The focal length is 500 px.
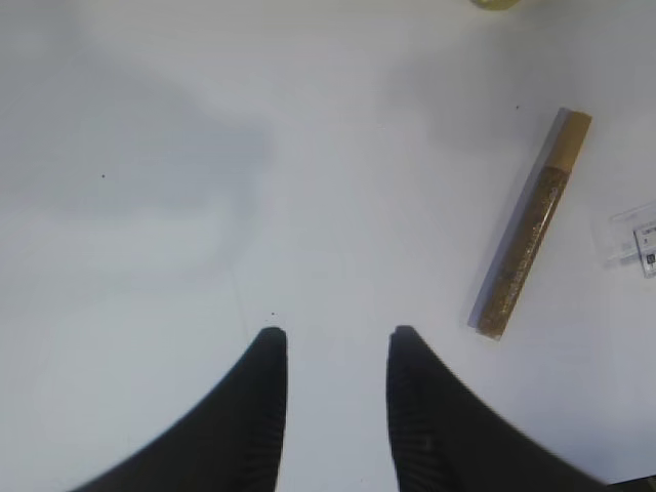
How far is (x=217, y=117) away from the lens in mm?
264

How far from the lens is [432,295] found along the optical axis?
0.925ft

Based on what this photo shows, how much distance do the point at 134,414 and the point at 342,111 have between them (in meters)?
0.197

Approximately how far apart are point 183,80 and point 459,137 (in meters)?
0.149

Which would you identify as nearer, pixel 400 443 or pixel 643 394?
pixel 400 443

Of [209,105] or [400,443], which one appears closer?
[400,443]

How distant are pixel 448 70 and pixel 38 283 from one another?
24.3 centimetres

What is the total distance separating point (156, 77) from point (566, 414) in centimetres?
29.4

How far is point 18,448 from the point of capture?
10.65 inches

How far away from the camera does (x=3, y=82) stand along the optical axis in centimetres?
25.4

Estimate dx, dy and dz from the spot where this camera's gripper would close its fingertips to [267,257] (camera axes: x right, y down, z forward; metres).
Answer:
(-0.035, -0.016, 0.152)

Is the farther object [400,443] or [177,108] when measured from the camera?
[177,108]

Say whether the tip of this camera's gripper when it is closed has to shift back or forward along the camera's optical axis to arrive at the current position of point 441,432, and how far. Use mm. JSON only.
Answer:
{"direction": "back", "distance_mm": 45}

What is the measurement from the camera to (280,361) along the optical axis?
0.102m

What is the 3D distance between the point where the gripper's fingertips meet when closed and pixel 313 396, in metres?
0.172

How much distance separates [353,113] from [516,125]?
9.0cm

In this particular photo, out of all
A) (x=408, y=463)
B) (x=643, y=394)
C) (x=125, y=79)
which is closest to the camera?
(x=408, y=463)

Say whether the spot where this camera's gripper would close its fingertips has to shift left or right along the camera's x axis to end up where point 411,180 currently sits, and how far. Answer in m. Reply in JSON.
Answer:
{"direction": "right", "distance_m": 0.044}

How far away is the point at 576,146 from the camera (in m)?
0.271

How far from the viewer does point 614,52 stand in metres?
0.277

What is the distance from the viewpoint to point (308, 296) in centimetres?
27.6

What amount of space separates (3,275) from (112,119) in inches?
3.86

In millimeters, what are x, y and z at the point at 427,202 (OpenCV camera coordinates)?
(55, -15, 277)

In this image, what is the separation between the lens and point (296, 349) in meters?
0.278

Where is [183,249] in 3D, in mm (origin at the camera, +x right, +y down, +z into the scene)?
(-76, 11, 269)

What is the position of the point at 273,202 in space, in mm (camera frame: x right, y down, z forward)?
(-29, -14, 270)

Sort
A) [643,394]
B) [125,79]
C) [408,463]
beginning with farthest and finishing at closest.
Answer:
[643,394], [125,79], [408,463]
